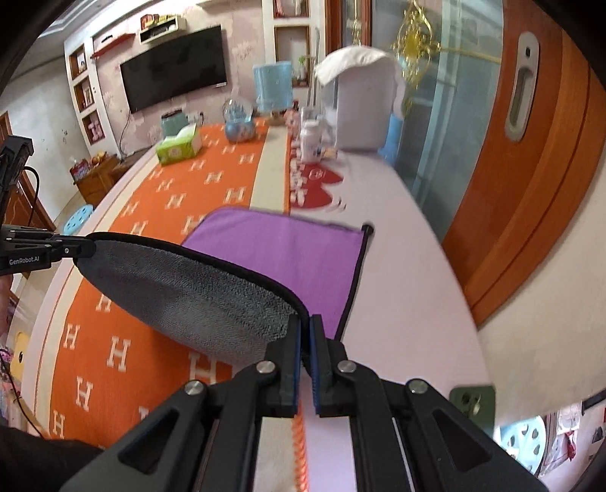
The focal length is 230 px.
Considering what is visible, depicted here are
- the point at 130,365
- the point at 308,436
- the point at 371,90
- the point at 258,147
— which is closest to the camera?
the point at 308,436

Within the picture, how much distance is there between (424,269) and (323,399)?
0.319m

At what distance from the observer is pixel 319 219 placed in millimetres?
398

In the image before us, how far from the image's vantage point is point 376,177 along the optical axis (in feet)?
1.624

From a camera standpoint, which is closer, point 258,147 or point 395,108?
point 395,108

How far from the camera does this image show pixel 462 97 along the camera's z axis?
1.206 feet

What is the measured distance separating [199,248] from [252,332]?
10.62 inches

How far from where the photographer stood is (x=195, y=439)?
0.044 meters

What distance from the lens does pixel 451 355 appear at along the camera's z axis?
23.4 cm

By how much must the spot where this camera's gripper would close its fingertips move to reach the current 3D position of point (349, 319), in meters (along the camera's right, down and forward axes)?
(0.055, 0.037, 0.147)

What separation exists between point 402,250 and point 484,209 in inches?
5.95

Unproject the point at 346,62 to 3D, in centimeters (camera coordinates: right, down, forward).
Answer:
(9.5, -44.6, 37.5)

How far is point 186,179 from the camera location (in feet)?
1.723

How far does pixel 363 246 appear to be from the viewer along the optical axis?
13.57 inches

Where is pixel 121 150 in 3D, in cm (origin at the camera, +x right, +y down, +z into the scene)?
(-211.0, -127.4, 182.2)

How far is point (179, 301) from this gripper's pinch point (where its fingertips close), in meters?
0.092

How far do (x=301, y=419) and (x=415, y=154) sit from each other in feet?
2.402

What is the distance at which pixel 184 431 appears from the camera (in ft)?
0.137

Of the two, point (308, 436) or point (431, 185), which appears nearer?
point (308, 436)

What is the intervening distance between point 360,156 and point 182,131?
572 millimetres

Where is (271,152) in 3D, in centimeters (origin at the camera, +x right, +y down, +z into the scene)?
(-9.0, -30.0, 59.1)

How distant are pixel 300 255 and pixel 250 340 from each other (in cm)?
21.2

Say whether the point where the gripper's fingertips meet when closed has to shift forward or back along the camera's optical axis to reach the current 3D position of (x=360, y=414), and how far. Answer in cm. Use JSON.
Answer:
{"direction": "back", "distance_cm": 7.8}

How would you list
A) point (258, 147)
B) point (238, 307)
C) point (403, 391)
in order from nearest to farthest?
point (403, 391) < point (238, 307) < point (258, 147)

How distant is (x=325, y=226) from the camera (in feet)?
1.233

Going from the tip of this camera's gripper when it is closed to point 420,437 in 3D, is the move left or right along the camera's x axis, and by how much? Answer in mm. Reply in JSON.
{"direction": "right", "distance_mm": 29}

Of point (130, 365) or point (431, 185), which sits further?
point (431, 185)
